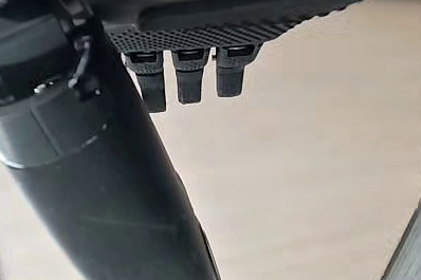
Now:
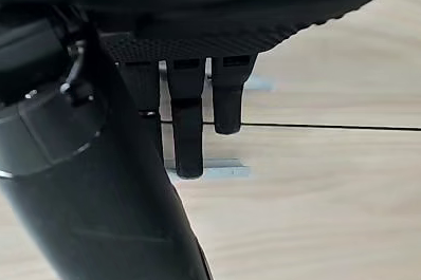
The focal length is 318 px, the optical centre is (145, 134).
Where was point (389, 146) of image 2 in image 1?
hidden
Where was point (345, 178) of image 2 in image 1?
hidden
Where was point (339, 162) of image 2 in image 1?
hidden
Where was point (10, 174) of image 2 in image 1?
on the gripper
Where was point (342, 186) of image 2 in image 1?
hidden
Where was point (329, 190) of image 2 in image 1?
hidden
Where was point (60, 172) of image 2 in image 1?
on the gripper
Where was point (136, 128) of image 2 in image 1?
on the gripper
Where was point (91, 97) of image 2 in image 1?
on the gripper
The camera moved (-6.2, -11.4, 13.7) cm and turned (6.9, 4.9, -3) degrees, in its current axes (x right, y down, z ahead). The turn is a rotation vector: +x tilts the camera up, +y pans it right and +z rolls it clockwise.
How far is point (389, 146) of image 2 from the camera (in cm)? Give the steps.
In image 1: hidden, so can't triangulate
Depth by eye ~ 28.2 cm
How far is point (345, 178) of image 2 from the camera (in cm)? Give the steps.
In image 1: hidden, so can't triangulate
Depth by eye ~ 28.0 cm
